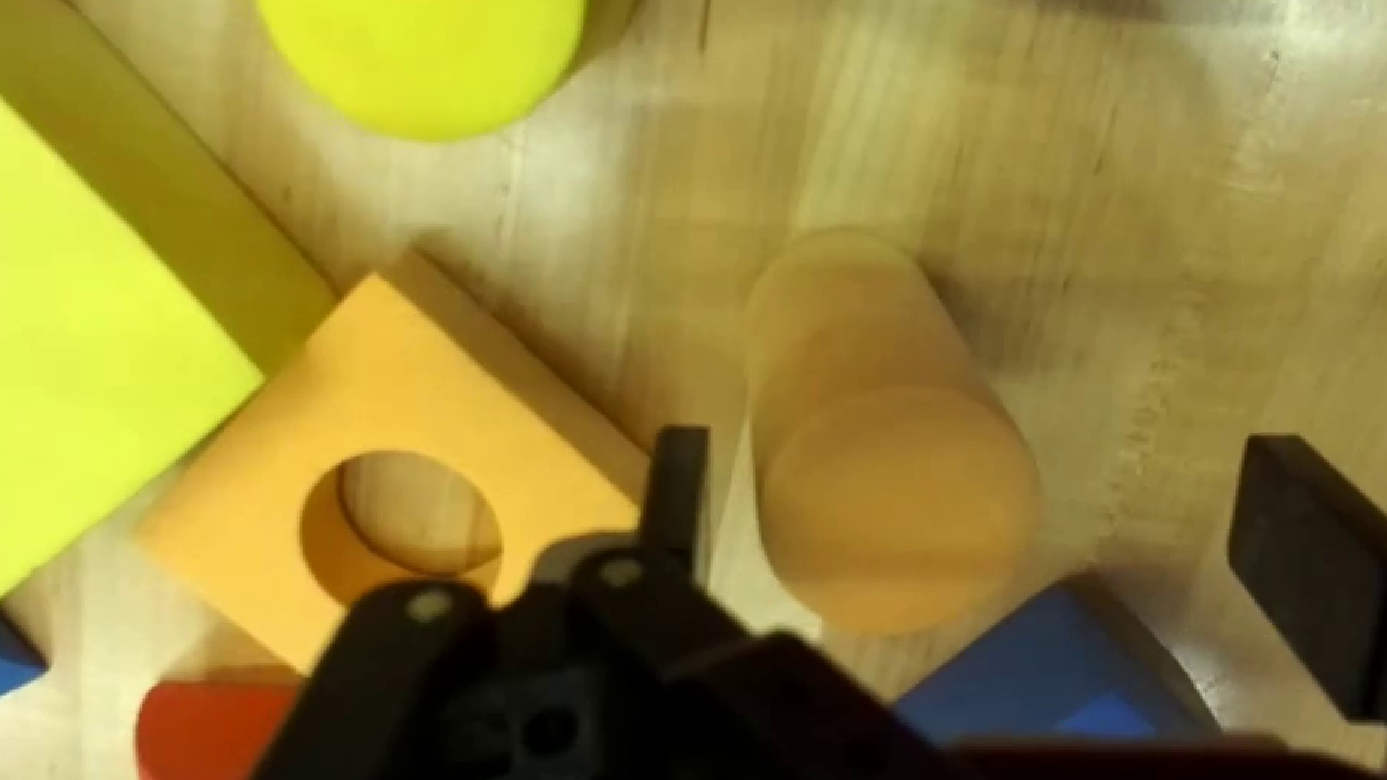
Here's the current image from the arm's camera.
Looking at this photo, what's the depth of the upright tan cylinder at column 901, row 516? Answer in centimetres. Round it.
14 centimetres
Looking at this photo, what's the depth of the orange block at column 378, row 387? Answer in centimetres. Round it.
20 centimetres
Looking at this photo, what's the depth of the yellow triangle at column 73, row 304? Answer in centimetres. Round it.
17 centimetres
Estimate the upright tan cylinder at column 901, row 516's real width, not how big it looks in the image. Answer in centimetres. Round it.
4 centimetres
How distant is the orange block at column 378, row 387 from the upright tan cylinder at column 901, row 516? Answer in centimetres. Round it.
10 centimetres
